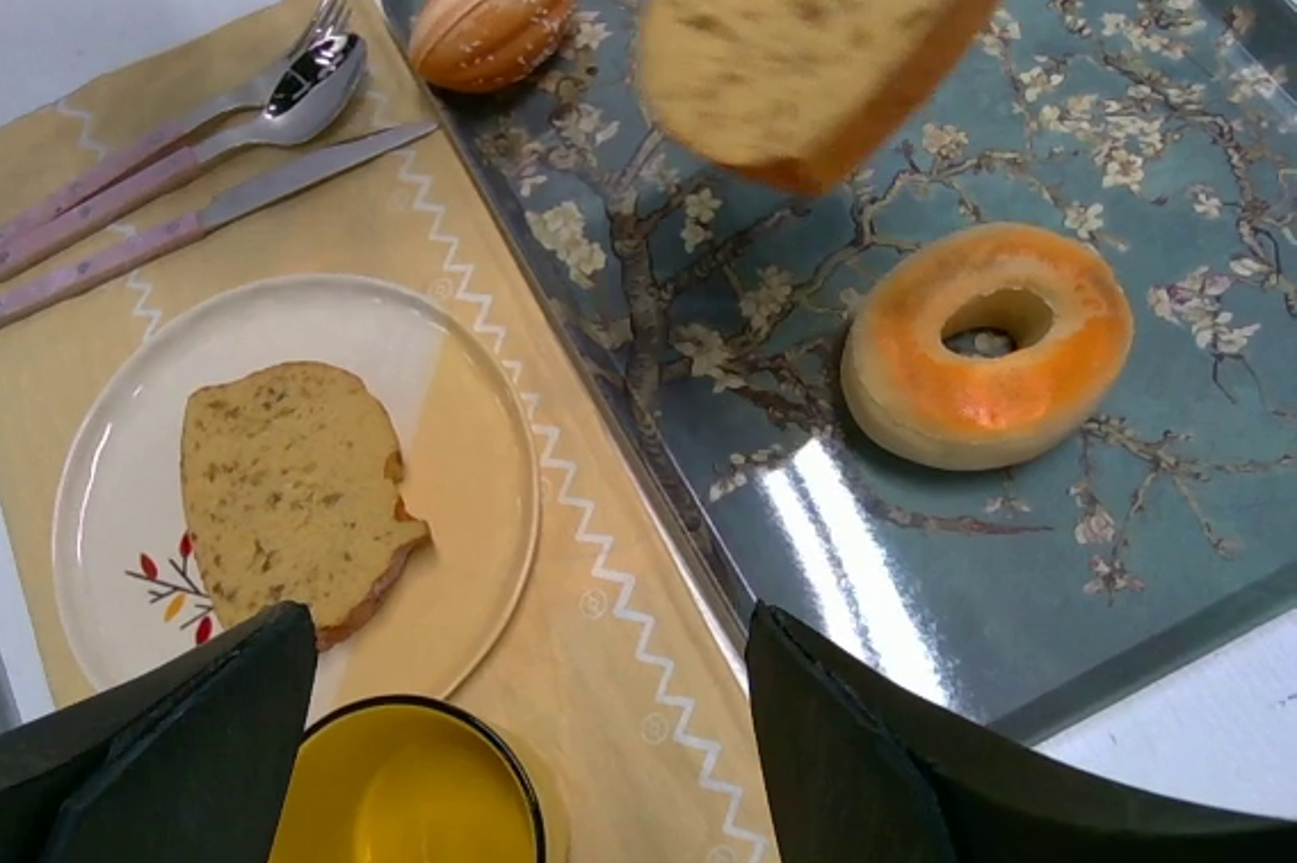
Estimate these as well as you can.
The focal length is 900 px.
**will need to grip the bread at pixel (288, 446), how wide is it
Round it. Use a full sentence.**
A grasp on the bread at pixel (288, 446) requires a jaw opening of about 8 centimeters.

